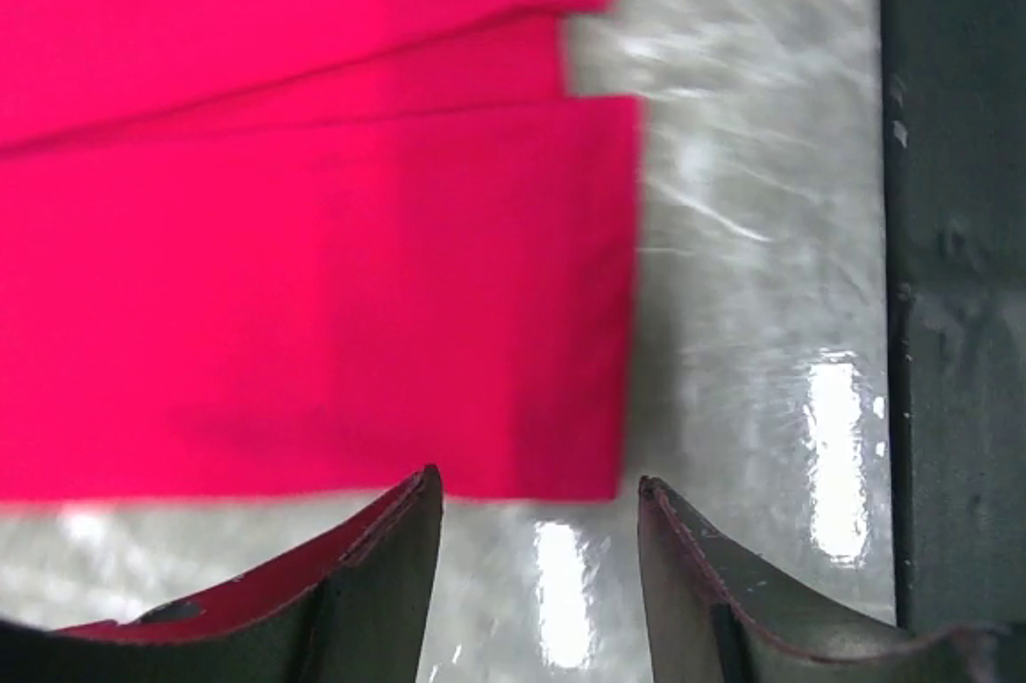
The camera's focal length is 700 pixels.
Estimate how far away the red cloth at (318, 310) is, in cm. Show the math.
Physical size: about 11.0 cm
Edge pixels: (318, 126), (318, 488)
Apparent size = 488 - 126 = 362 px
Distance = focal length * physical size / apparent size = 700 * 11.0 / 362 = 21.3 cm
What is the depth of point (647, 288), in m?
0.20
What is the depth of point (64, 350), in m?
0.23
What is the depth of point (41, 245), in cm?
22.2
